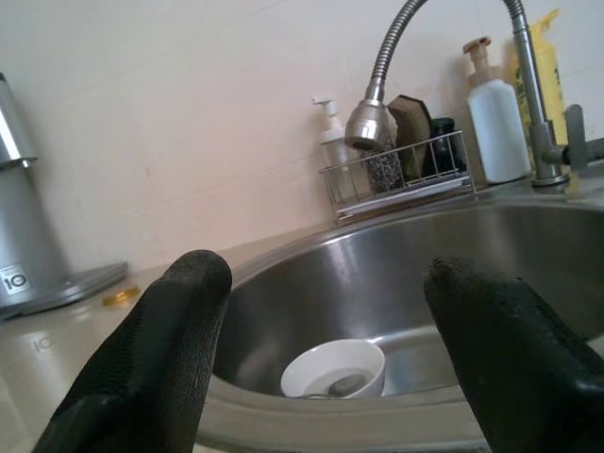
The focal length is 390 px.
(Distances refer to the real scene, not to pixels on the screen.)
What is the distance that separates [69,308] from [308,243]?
0.395 meters

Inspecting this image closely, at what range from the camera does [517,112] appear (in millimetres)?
494

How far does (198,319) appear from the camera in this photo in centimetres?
7.8

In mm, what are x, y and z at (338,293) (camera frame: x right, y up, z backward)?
(45, -90, -524)

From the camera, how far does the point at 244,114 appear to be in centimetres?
64.8

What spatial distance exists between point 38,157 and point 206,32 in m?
0.431

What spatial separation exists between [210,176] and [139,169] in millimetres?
147

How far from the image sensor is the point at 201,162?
68.6cm

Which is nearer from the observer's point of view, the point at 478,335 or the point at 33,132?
the point at 478,335

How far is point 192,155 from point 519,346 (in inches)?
26.91

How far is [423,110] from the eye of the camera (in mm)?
503

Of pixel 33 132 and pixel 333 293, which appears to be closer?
pixel 333 293

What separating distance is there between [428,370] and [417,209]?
8.26 inches

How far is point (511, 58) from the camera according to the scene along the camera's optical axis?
53.4cm

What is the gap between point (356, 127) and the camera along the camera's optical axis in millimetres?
366

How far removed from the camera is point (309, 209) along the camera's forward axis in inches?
25.97

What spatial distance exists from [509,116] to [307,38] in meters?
0.317

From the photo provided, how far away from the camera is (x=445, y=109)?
574 millimetres

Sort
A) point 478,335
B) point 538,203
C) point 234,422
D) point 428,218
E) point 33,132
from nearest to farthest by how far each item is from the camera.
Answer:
point 478,335, point 234,422, point 538,203, point 428,218, point 33,132

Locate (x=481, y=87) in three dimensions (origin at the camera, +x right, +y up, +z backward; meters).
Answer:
(0.235, 0.185, -0.509)

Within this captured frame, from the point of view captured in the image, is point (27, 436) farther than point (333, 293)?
No

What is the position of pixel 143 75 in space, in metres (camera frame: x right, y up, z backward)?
(-0.286, 0.269, -0.682)

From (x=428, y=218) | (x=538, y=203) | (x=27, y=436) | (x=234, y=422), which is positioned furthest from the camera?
(x=428, y=218)
